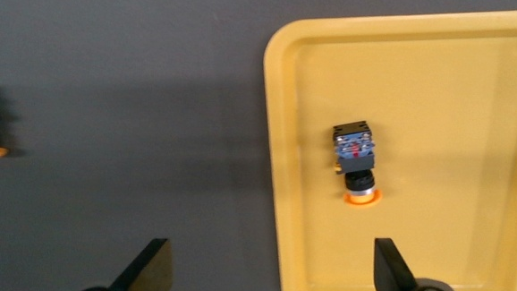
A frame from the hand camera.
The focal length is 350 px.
Operator: With the yellow tray at column 447, row 91 as the goal, is the required motion of the yellow-capped button to the left or to the right in the image?
Robot: right
Operator: In this photo, which way must the yellow-capped button travel vertically to reach the yellow tray at column 447, row 91: up or down?
Robot: up
Operator: After a forward step of 110 millimetres, would the gripper's fingertips sit beyond the yellow tray at column 447, row 91?
Robot: Nope
